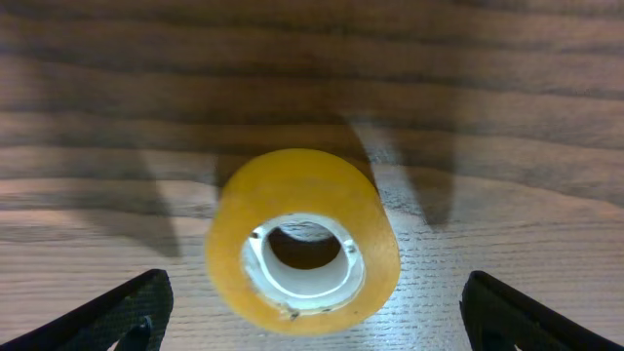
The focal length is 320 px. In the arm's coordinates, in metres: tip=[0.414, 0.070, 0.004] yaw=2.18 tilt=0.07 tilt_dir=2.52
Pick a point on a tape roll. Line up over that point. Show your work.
Tape roll: pixel (297, 184)
Spot straight below the gripper: (311, 287)
Error right in the image ≈ -0.004 m
Error up in the image ≈ 0.037 m
Image right, in the arm's axes = (cos(yaw), sin(yaw)) = (cos(2.18), sin(2.18)) = (-0.572, 0.820)
Image up, in the arm's axes = (-sin(yaw), cos(yaw)) = (-0.820, -0.572)
Move = error right × image right + error up × image up = -0.004 × (-0.572, 0.820) + 0.037 × (-0.820, -0.572) = (-0.028, -0.024) m
New position = tip + move = (0.414, 0.070) + (-0.028, -0.024) = (0.386, 0.046) m
Distance to move = √((-0.028)² + (-0.024)²) = 0.037 m
Lined up before the move (within 0.02 m)? 0.037 ≥ 0.02, so no
